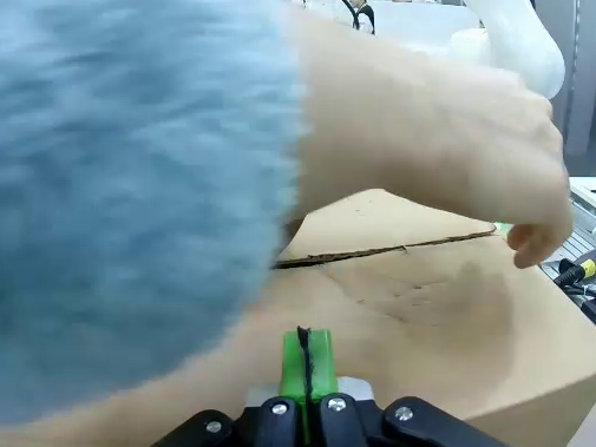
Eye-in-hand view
The spot at pixel (496, 395) sits 150 millimeters from the camera.
The range from the camera to the box seen at (433, 300) is 209 millimeters.
The depth at the spot at pixel (328, 310) is 203 millimeters.
In camera coordinates, the spot at pixel (161, 407) has a depth of 145 millimeters.
Relative to the camera, the spot at pixel (446, 8) sits at a depth of 1965 millimeters.
Comparing how far the spot at pixel (207, 396) and the spot at pixel (521, 63) are from the camera, the nearer is the spot at pixel (207, 396).
The estimated depth of the spot at pixel (493, 208) from the camera is 150 millimeters.
